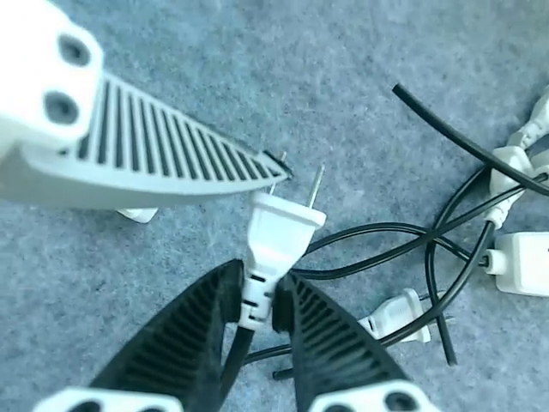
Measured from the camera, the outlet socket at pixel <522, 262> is 17.8 centimetres away.
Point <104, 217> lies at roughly 18.6 centimetres from the camera.
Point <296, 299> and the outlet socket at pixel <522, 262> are 12.6 centimetres apart.
